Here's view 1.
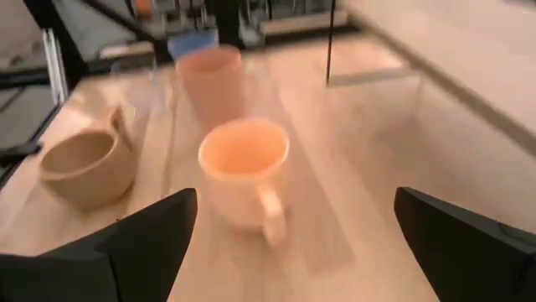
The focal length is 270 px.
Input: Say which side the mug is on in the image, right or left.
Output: Left.
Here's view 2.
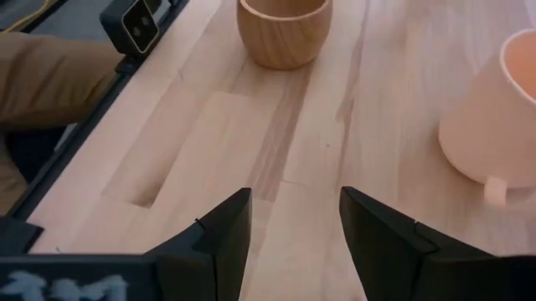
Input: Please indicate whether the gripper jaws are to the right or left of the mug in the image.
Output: Left.
